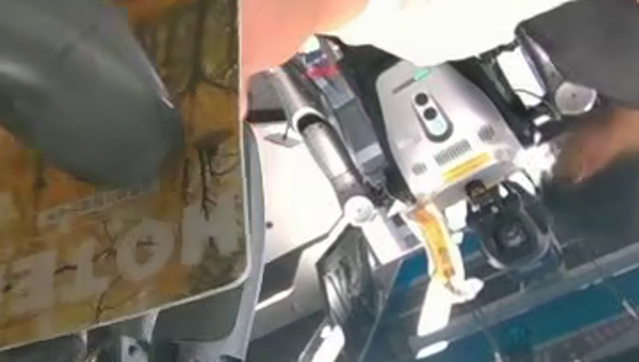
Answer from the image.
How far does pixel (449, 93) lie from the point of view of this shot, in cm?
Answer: 211.6 centimetres
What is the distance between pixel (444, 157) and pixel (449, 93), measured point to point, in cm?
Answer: 16.4 centimetres
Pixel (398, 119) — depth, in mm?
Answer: 2146 millimetres
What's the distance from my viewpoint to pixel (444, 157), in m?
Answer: 2.129 metres
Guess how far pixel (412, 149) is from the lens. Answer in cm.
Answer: 214.2 centimetres
